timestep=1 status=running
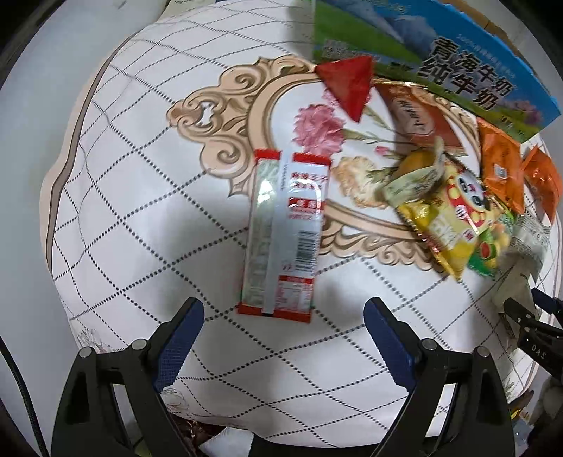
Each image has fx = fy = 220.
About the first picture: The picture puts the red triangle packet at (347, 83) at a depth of 0.143 meters.
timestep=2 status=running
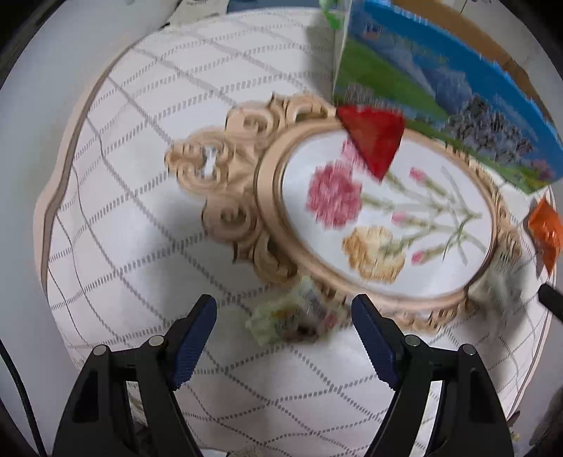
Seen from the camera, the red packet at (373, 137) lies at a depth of 0.147 meters.
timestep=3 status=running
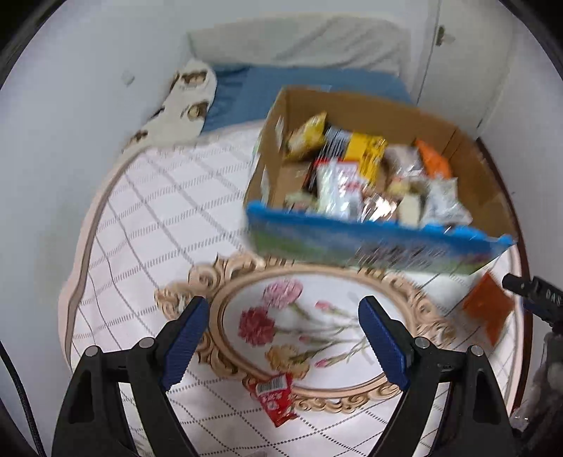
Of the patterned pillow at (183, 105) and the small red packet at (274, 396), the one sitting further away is the patterned pillow.
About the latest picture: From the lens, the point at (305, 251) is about 0.230 meters away.
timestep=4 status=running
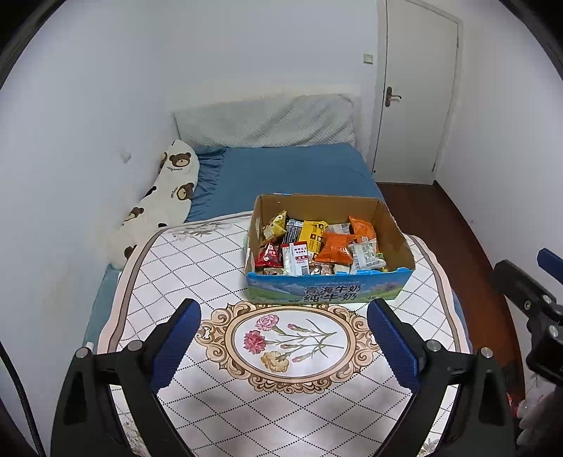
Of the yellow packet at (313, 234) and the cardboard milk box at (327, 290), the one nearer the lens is the cardboard milk box.
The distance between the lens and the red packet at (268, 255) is 0.475 meters.
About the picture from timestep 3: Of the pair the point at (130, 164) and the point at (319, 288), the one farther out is the point at (130, 164).
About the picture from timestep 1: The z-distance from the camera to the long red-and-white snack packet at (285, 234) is 0.163 meters.
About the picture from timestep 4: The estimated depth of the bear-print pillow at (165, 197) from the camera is 1.171 meters.
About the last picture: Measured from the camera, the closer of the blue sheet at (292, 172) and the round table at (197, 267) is the round table.
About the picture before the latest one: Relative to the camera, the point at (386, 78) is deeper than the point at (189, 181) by 0.737 meters.
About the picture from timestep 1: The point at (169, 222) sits 0.163 meters from the camera.
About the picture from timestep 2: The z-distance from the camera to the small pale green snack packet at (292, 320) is 0.158 meters.
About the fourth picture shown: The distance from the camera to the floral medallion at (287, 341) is 0.380 meters.
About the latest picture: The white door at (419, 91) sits 1.272 meters from the camera.
